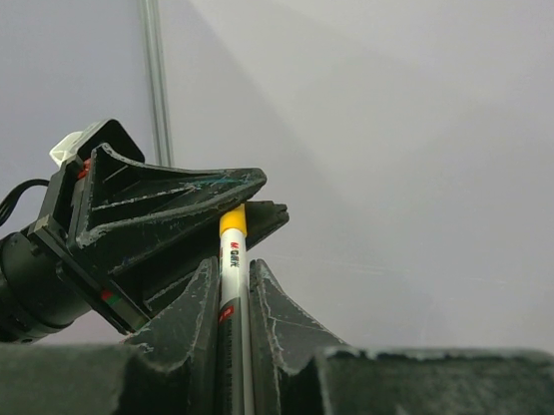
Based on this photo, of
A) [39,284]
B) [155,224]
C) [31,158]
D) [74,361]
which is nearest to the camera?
[74,361]

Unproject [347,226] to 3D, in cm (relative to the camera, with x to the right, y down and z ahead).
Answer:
(12.5, 3.6, 79.3)

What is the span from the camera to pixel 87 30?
2.713ft

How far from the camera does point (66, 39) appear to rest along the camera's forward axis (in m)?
0.792

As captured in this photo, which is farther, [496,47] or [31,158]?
[31,158]

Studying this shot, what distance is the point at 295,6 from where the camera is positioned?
2.533 ft

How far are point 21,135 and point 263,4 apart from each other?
1.624ft

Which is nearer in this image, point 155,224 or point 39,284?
point 155,224

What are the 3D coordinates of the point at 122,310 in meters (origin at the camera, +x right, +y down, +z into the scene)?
(-0.072, 0.048, 0.193)

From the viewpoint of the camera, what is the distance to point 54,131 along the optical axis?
769 mm

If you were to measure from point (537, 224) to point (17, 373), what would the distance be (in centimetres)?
72.3

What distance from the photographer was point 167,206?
194 millimetres

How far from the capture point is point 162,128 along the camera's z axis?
970mm

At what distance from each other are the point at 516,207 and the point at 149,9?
79.8 cm

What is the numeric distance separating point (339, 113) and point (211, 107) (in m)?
0.289

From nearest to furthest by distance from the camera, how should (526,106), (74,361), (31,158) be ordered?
(74,361)
(526,106)
(31,158)

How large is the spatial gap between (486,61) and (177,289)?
0.612 m

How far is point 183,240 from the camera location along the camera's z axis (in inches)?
7.56

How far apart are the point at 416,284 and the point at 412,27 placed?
1.352 feet

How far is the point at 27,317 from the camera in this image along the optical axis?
0.204 metres

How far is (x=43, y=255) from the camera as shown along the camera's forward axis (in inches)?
7.79

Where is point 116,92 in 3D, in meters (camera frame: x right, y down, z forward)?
(-0.338, -0.242, 0.883)

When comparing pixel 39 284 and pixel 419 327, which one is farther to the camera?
pixel 419 327
